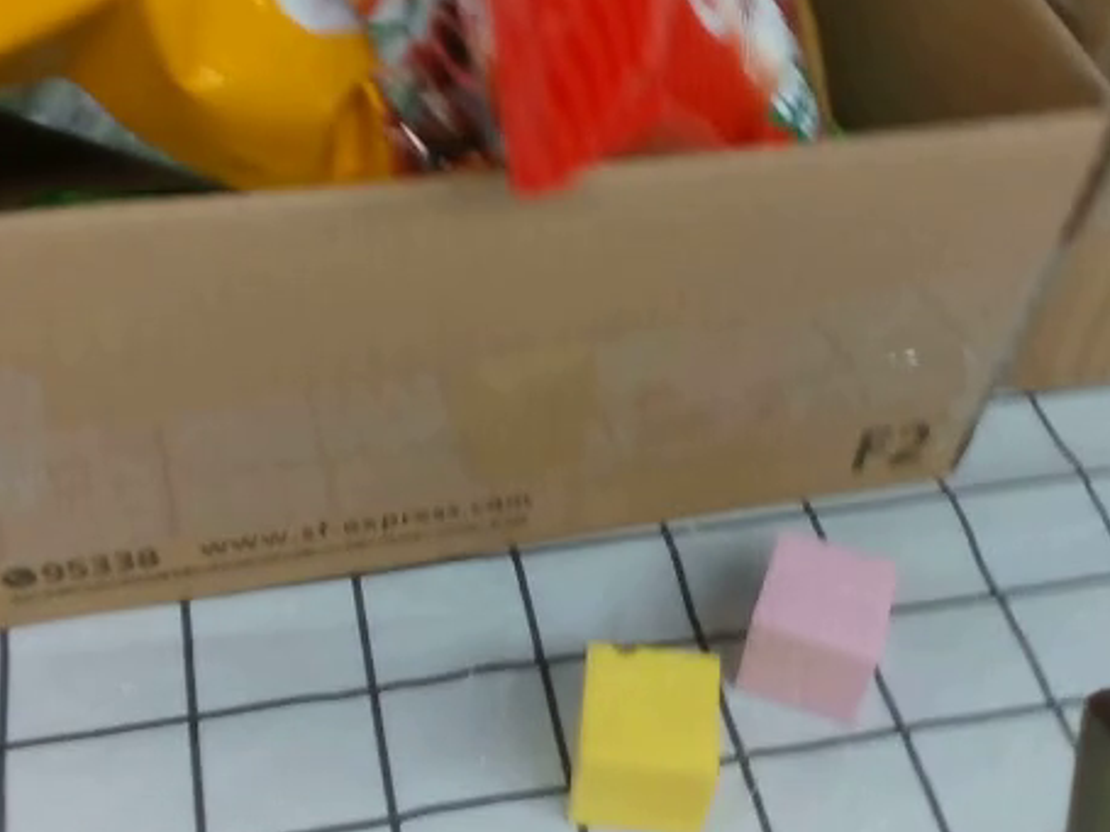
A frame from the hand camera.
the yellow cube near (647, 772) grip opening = 37 mm.
